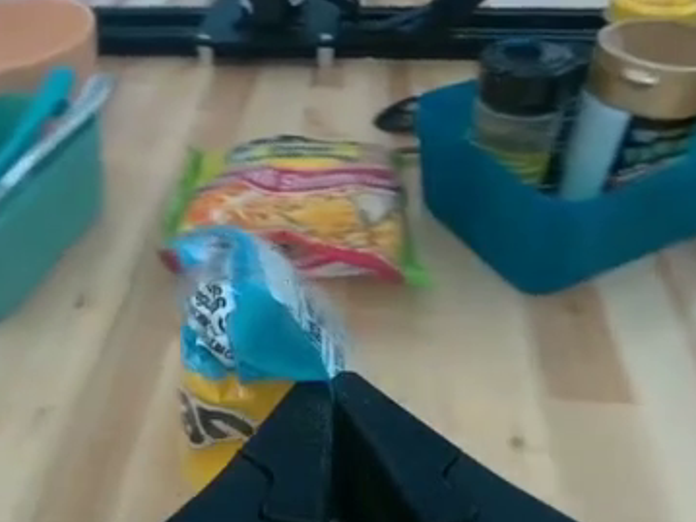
Q: Not the pixel distance, the real one: how far is point (70, 173) from point (338, 173)? Tell me briefly.
A: Straight line: 15 centimeters.
Q: Please tell me the depth of point (654, 216) as seen from the camera. Answer in a sentence.
A: Its depth is about 35 centimeters.
Q: How much extra distance from the camera does point (136, 371) have compared with point (287, 468)? Answer in a sentence.
A: It's 23 centimeters farther away.
Q: how far between point (565, 136) and point (640, 61)
Tell me briefly.
A: Approximately 5 centimeters.
Q: Could you tell me how far apart point (287, 468) and point (136, 371) really are? Tell me briefly.
A: Close to 25 centimeters.
Q: From this vantage point, how far off is point (338, 173)? Answer in a sentence.
A: Its depth is about 36 centimeters.
